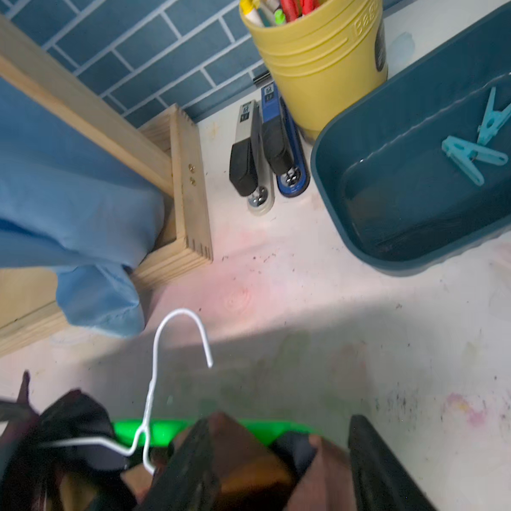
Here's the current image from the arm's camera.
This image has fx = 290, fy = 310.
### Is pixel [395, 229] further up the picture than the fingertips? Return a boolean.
true

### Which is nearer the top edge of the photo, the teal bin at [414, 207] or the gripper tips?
the teal bin at [414, 207]

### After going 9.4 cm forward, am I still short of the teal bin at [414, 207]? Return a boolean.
true

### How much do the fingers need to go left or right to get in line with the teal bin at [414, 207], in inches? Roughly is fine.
6 right

